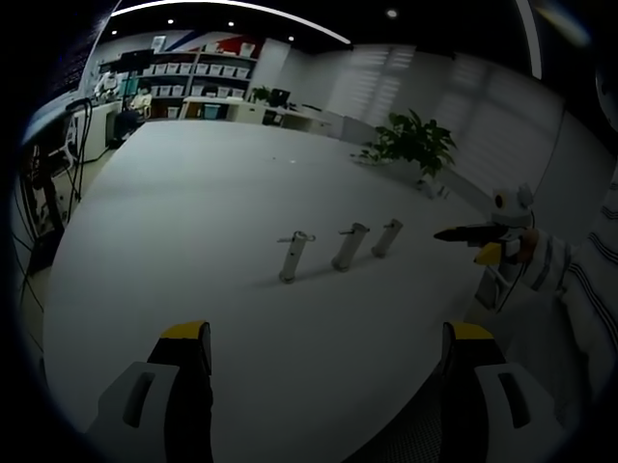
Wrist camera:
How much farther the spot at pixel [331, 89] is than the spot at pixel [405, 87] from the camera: 113cm.
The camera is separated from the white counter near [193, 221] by 24cm.
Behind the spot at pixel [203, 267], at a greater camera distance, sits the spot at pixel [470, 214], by 88cm.
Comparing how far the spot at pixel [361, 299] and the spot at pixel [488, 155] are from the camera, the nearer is the spot at pixel [361, 299].
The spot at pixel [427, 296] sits 28cm from the camera.
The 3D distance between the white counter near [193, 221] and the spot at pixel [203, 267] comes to 8cm.
